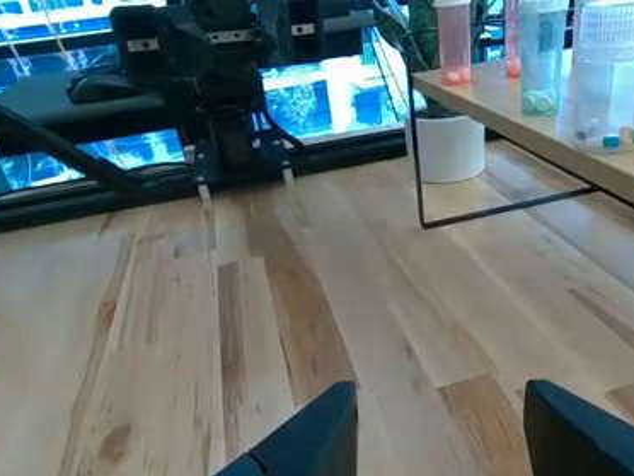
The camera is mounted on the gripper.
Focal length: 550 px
[request] remaining gripper advance to the pink bottle at pixel 452,62? [millimetres] No need to be exact. Use a full sentence.
[reply] The pink bottle at pixel 452,62 lies ahead of the gripper tips, along the gripper axis, by 371 millimeters.
[request] With respect to the gripper, is the pink bottle at pixel 452,62 located on the left or on the right? Use a full sentence.
[reply] To bring the tool in line with the pink bottle at pixel 452,62, nudge it right.
[request] In the wrist-mounted camera's picture, how far above or below the tool's aim does the pink bottle at pixel 452,62 appear? [millimetres] No need to be exact. Use a full sentence.
[reply] From the hand camera's perspective, the pink bottle at pixel 452,62 is offset from the gripper centerline by 84 millimeters up.
